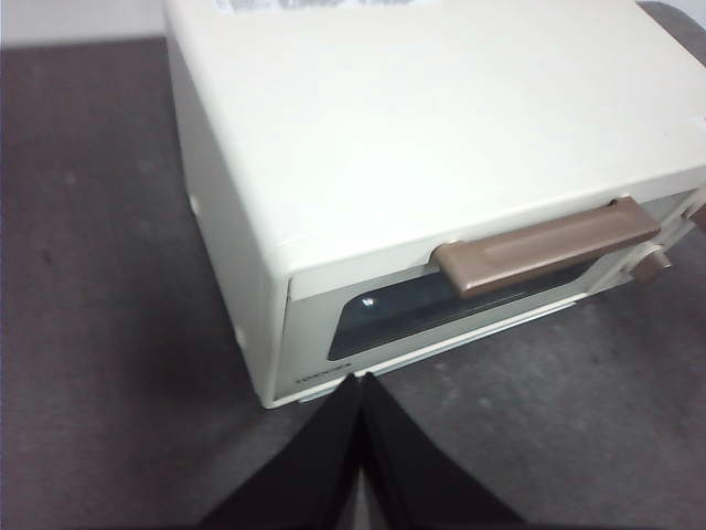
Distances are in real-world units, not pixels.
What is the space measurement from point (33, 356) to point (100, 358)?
4.5cm

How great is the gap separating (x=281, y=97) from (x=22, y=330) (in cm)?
27.4

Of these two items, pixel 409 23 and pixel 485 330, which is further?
pixel 485 330

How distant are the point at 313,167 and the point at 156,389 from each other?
229 mm

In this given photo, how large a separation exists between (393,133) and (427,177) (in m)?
0.031

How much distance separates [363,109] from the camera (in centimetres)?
25.9

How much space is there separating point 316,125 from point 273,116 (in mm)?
21

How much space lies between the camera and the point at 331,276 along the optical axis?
22.2cm

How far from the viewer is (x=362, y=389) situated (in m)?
0.110

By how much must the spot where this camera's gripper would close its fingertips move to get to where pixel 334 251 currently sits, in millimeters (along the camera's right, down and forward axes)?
(-12, -36, 87)

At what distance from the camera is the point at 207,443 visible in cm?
35.1

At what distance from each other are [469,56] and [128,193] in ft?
1.060

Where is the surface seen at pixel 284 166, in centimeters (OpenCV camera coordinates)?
(-3.5, -4.5, 22.8)

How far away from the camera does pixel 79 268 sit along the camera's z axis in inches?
16.03

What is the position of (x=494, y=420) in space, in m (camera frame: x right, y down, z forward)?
(0.107, 0.124, 0.403)

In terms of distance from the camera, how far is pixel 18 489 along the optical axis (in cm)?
31.4

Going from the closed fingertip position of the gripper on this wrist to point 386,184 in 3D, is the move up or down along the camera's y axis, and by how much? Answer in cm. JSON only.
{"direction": "up", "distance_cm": 6.7}

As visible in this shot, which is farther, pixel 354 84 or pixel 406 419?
pixel 354 84

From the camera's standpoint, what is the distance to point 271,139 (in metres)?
0.236

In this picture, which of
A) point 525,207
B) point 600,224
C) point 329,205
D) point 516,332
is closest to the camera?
point 329,205

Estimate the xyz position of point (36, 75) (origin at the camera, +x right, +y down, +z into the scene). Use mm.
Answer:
(-334, -196, 516)

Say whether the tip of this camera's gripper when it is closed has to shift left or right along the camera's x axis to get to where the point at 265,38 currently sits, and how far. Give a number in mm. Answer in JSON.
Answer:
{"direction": "left", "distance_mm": 54}

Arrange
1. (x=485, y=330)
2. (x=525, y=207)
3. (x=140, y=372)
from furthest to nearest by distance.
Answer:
1. (x=485, y=330)
2. (x=140, y=372)
3. (x=525, y=207)

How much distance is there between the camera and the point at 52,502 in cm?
31.4

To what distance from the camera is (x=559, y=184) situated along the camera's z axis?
258 millimetres

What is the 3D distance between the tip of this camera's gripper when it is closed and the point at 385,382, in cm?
28.9
